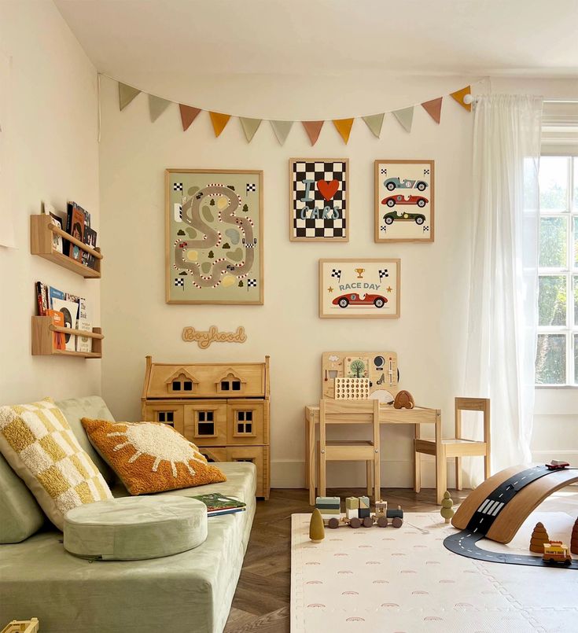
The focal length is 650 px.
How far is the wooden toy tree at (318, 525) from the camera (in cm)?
294.1
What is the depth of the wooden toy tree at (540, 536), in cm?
275.8
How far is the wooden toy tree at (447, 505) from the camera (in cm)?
324.4
